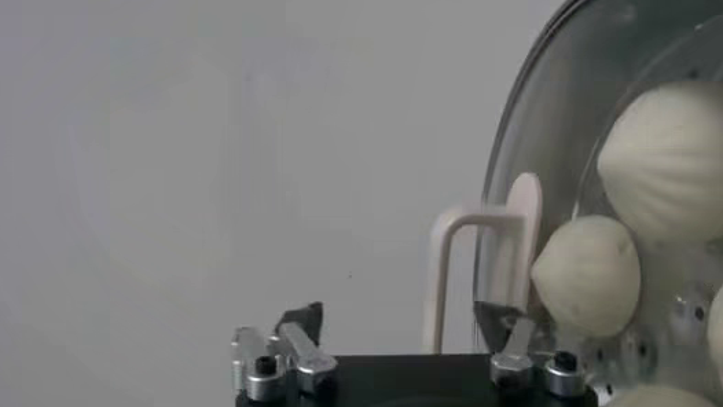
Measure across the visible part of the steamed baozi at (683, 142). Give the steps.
Real size ≈ 7.2 cm
Opposite edges: (683, 81), (683, 241)
Size in the image = 241 − 81 = 160 px
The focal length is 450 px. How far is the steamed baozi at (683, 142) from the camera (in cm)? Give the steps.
Depth = focal length × real size / size in the image = 450 × 7.2 / 160 = 20.2 cm
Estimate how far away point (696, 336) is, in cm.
22.1
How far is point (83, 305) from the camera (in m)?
0.557
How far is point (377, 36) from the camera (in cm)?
52.0
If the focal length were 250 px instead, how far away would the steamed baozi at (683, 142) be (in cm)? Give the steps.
Depth = focal length × real size / size in the image = 250 × 7.2 / 160 = 11.2 cm
